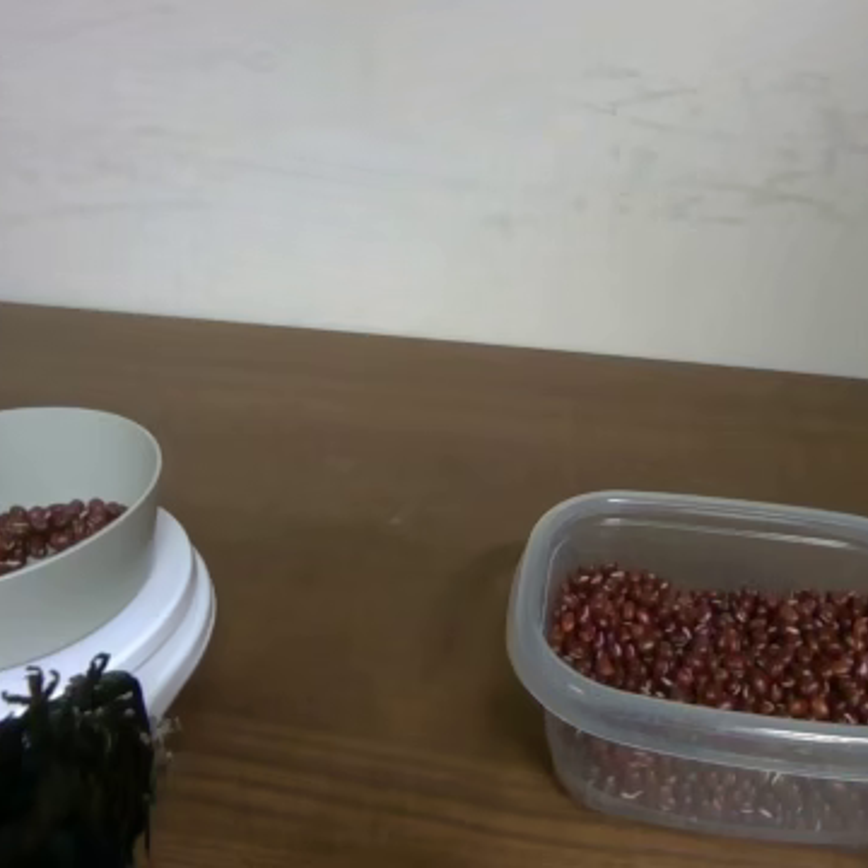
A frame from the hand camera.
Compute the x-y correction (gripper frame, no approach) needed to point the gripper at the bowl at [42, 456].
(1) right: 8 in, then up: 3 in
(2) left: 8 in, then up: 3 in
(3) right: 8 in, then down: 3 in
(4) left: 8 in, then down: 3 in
4
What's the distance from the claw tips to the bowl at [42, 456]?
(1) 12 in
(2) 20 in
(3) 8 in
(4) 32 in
1
